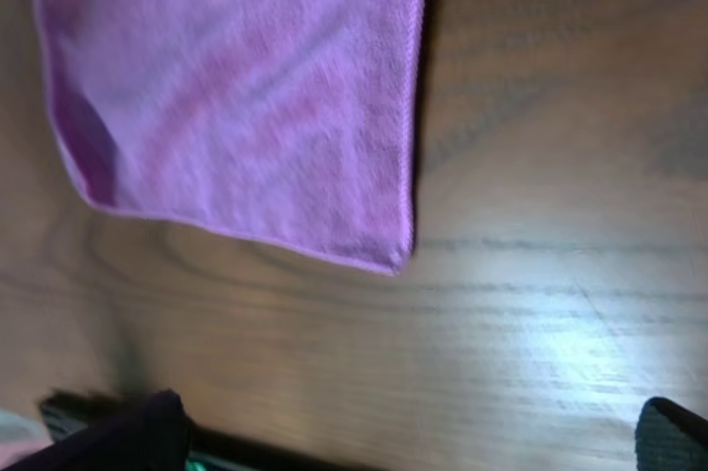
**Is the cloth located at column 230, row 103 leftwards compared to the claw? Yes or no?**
Yes

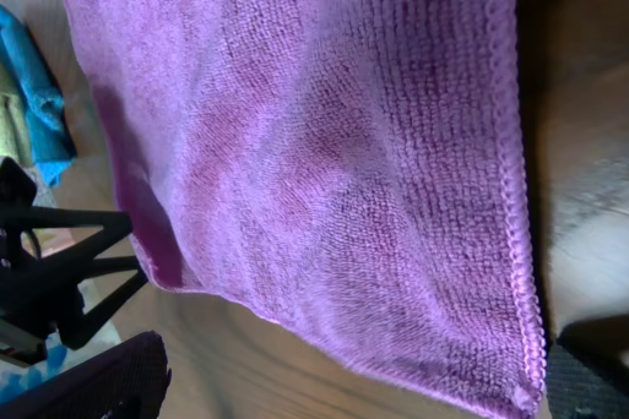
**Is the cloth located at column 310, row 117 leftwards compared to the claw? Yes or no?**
Yes

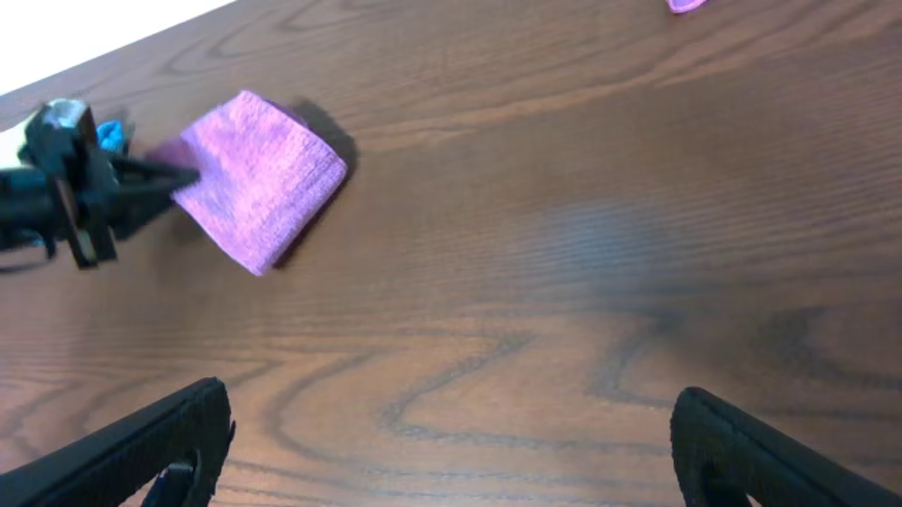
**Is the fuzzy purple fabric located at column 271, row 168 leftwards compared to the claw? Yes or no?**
Yes

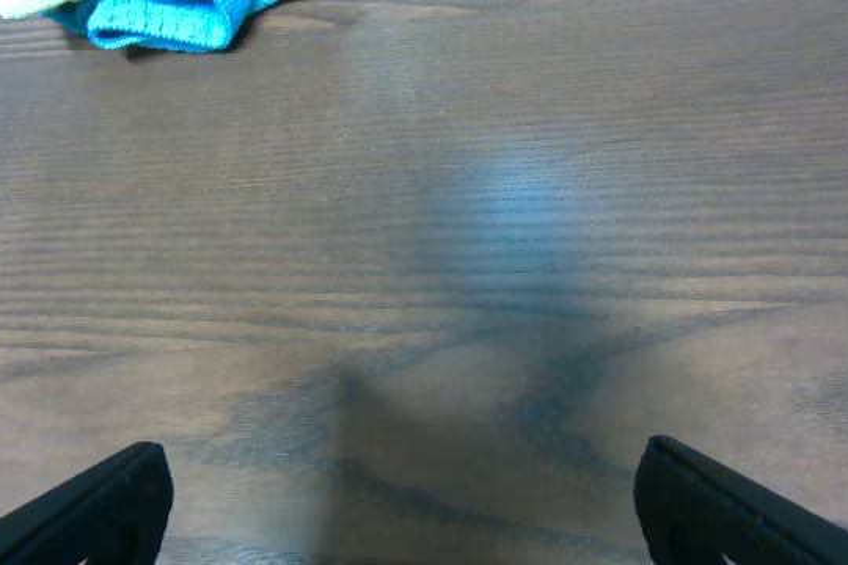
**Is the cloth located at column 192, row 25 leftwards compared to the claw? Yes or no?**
Yes

